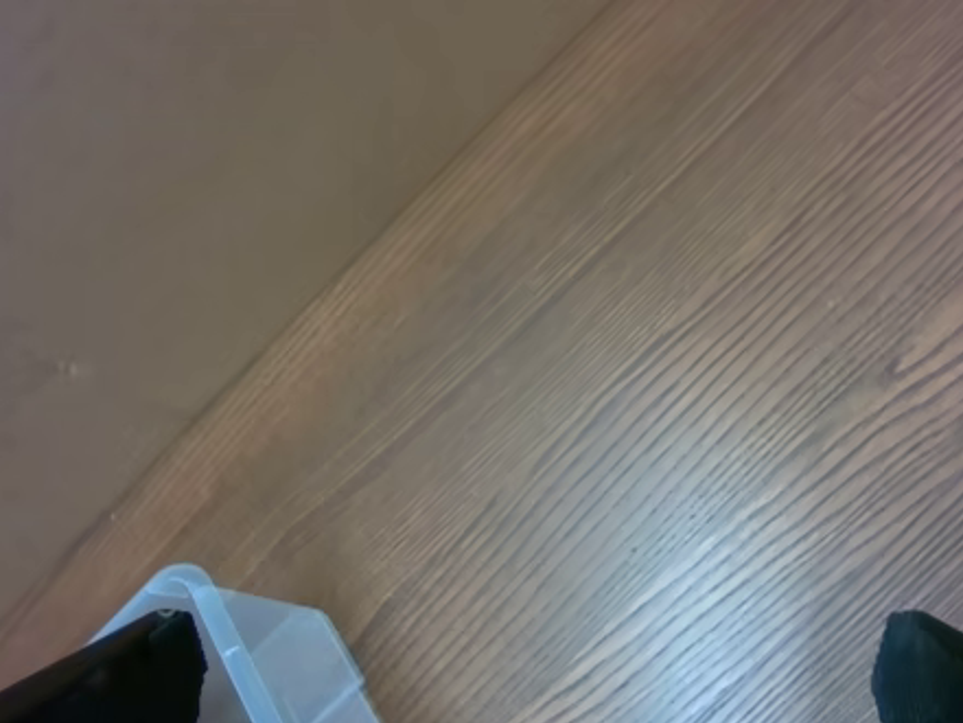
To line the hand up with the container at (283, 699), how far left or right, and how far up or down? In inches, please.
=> The offset is 5.4 inches to the left and 9.7 inches down.
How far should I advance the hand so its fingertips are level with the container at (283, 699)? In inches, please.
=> Approx. 8.4 inches.
